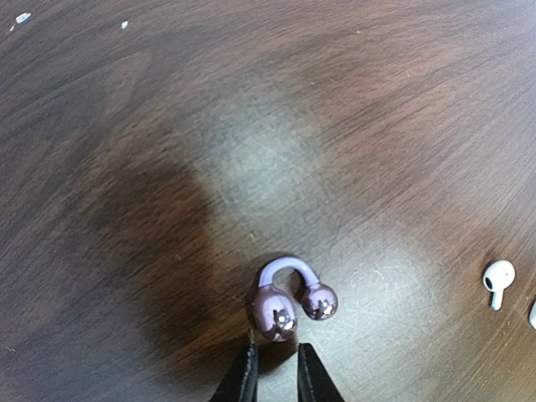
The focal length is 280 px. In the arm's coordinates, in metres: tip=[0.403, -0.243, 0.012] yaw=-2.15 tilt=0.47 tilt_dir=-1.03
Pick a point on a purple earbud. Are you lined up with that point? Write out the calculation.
Purple earbud: at (274, 314)
Spot straight below the gripper: (275, 350)
Gap right in the image ~ -0.004 m
Gap up in the image ~ 0.020 m
Image right, in the arm's axes = (cos(yaw), sin(yaw)) = (cos(-2.15), sin(-2.15)) = (-0.547, -0.837)
Image up, in the arm's axes = (-sin(yaw), cos(yaw)) = (0.837, -0.547)
Move = gap right * image right + gap up * image up = -0.004 * (-0.547, -0.837) + 0.020 * (0.837, -0.547) = (0.019, -0.008) m
Target = tip + move = (0.403, -0.243) + (0.019, -0.008) = (0.422, -0.251) m
Distance to move = sqrt(0.019**2 + (-0.008)**2) = 0.021 m
Lined up (within 0.02 m)? 0.021 >= 0.02, so no
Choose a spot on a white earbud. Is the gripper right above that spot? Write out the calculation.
White earbud: at (499, 275)
Spot straight below the gripper: (275, 350)
Gap right in the image ~ 0.117 m
Gap up in the image ~ 0.019 m
Image right, in the arm's axes = (cos(yaw), sin(yaw)) = (cos(-2.15), sin(-2.15)) = (-0.547, -0.837)
Image up, in the arm's axes = (-sin(yaw), cos(yaw)) = (0.837, -0.547)
Move = gap right * image right + gap up * image up = 0.117 * (-0.547, -0.837) + 0.019 * (0.837, -0.547) = (-0.048, -0.108) m
Target = tip + move = (0.403, -0.243) + (-0.048, -0.108) = (0.355, -0.351) m
Distance to move = sqrt((-0.048)**2 + (-0.108)**2) = 0.118 m
Lined up (within 0.02 m)? 0.118 >= 0.02, so no
